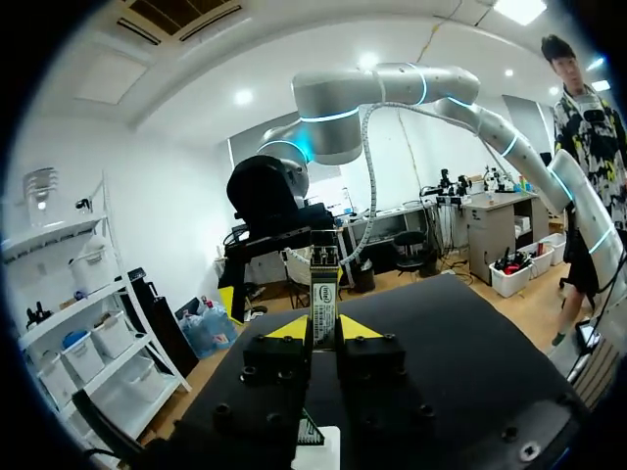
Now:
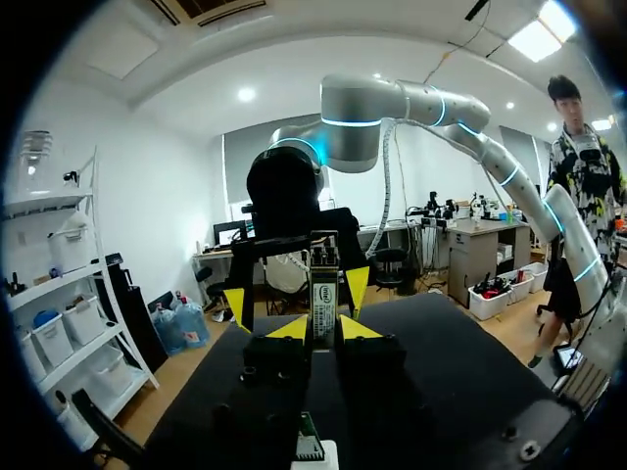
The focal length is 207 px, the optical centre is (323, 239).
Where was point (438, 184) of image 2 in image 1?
[449, 161]
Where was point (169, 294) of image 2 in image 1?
[196, 300]
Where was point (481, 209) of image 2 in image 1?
[495, 182]
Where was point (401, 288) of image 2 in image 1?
[423, 270]
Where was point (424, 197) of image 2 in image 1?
[437, 175]
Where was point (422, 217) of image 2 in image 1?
[437, 196]
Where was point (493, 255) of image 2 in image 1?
[511, 228]
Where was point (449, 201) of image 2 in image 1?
[461, 177]
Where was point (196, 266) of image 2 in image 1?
[219, 270]
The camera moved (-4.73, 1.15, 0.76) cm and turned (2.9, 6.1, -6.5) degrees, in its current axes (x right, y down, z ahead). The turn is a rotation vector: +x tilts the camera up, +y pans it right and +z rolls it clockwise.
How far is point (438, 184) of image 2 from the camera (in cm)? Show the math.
Match in image 1: (449, 161)
Lens distortion: too large to triangulate
Estimated depth ≈ 278.0 cm
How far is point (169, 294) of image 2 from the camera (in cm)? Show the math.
Match in image 1: (196, 300)
Lens distortion: too large to triangulate
Estimated depth ≈ 181.6 cm
